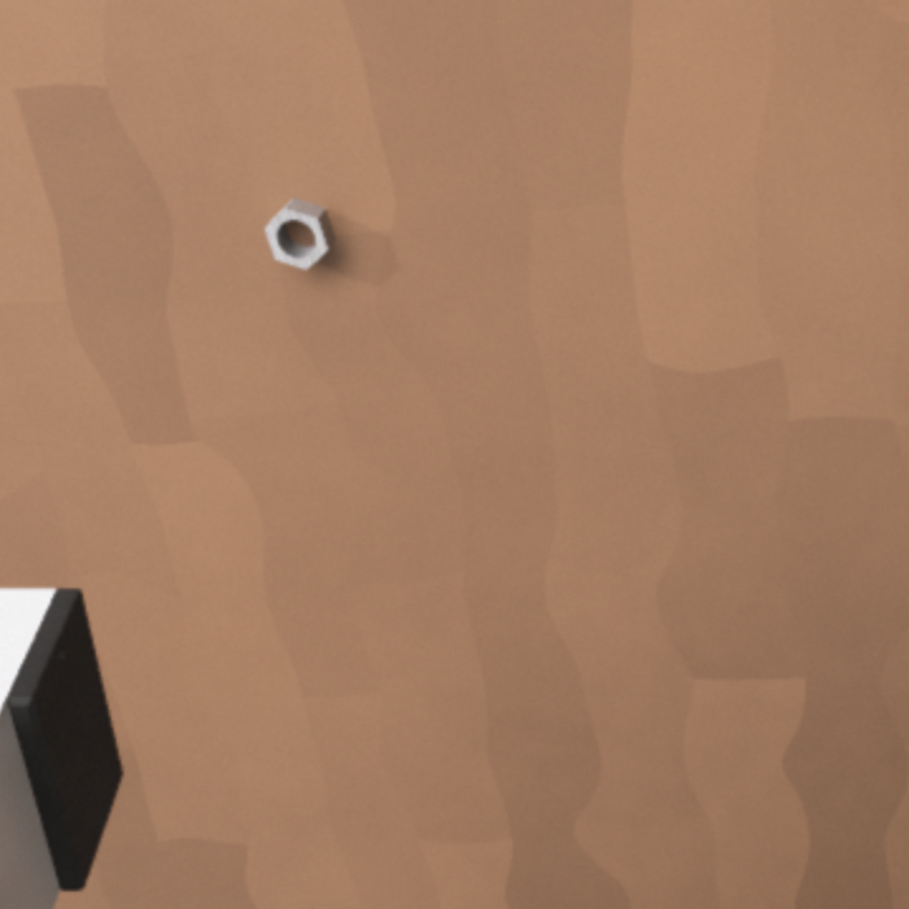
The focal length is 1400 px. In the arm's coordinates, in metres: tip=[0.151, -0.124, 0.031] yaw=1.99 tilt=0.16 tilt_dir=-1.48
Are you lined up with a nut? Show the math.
Nut: at (291, 248)
Spot straight below the gripper: (711, 236)
Offset right in the image ≈ -0.070 m
Offset up in the image ≈ -0.006 m
Image right, in the arm's axes = (cos(yaw), sin(yaw)) = (cos(1.99), sin(1.99)) = (-0.407, 0.913)
Image up, in the arm's axes = (-sin(yaw), cos(yaw)) = (-0.913, -0.407)
Move = offset right · image right + offset up · image up = -0.070 · (-0.407, 0.913) + (-0.006) · (-0.913, -0.407) = (0.034, -0.061) m
Target = tip + move = (0.151, -0.124) + (0.034, -0.061) = (0.185, -0.185) m
Length of the move = √(0.034² + (-0.061)²) = 0.070 m
Lined up (within 0.02 m)? 0.070 ≥ 0.02, so no
